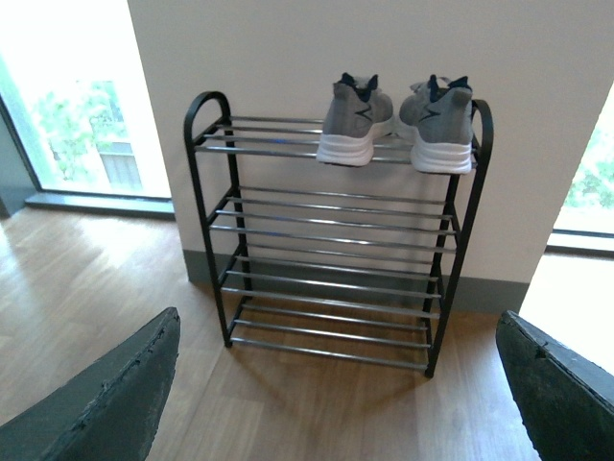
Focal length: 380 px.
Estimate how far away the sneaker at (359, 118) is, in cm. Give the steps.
Actual size ≈ 11.9 cm
Endpoints: (349, 165), (369, 79)
Apparent size = √((369 - 349)² + (165 - 79)²) = 88 px
Depth = focal length · actual size / apparent size = 380 · 11.9 / 88 = 51.4 cm
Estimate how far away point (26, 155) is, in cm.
154.9
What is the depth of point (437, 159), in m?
0.525
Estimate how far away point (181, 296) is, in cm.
108.9
